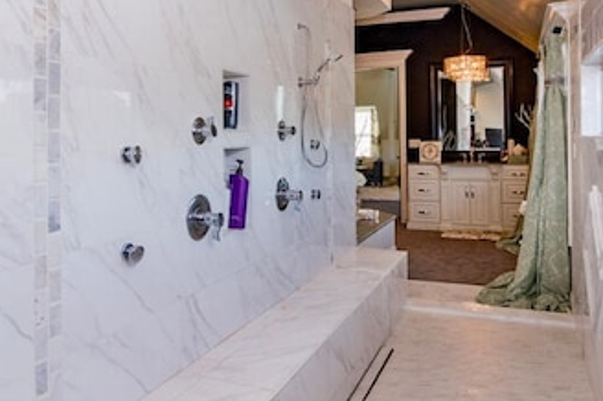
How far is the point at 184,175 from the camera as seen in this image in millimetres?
2001

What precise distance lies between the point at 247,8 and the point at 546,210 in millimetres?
2667

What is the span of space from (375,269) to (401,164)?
4.05 meters

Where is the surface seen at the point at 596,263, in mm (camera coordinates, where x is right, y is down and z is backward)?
(1285, 267, -2493)

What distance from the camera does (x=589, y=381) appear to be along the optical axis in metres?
2.87

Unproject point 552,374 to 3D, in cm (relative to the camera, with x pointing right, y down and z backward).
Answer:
(129, 88, -298)

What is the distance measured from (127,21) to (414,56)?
20.4 ft

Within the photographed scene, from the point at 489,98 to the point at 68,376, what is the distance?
21.7 ft

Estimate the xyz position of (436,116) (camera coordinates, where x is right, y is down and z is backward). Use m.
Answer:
(1.78, -1.13, -7.28)

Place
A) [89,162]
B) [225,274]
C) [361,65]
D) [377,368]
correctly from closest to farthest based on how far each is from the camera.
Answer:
[89,162] < [225,274] < [377,368] < [361,65]

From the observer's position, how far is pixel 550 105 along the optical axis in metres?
3.88

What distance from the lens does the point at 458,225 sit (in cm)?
692

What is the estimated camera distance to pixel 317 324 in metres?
2.53

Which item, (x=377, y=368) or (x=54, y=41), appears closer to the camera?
(x=54, y=41)

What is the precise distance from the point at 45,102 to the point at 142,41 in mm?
452

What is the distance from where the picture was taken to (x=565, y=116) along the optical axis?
3768mm

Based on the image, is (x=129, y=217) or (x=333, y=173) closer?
(x=129, y=217)

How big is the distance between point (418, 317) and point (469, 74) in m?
3.46

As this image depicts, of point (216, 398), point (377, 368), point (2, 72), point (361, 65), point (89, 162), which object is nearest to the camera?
point (2, 72)

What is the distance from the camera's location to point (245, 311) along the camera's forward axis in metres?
2.48

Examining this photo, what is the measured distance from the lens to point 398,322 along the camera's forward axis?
3.70 m

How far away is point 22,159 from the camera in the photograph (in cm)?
134

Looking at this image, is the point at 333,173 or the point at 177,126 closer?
the point at 177,126
